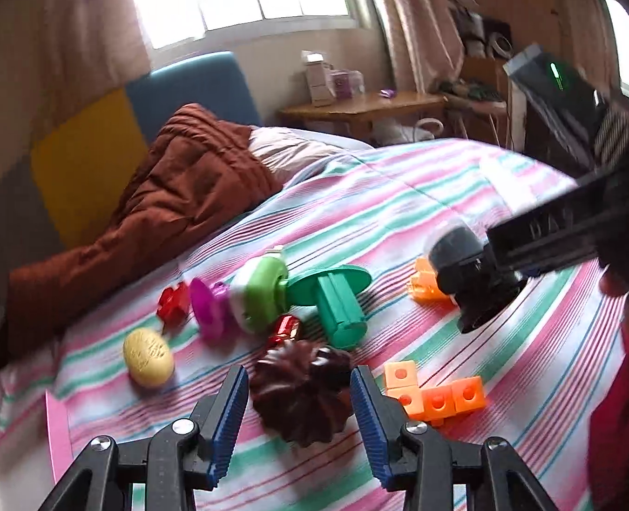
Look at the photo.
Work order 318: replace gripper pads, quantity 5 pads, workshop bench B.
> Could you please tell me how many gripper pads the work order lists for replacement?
The work order lists 5 pads.
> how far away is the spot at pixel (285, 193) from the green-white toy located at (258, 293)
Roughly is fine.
I'd say 0.23 meters.
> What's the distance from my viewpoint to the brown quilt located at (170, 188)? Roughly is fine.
Maybe 0.40 meters.
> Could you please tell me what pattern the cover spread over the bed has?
It has a pattern of multicoloured stripes.
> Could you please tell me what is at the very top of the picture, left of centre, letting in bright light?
It is a window.
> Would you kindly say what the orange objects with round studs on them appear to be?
They appear to be toy building blocks.
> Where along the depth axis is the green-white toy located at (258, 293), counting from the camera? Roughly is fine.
Estimated at 0.20 meters.
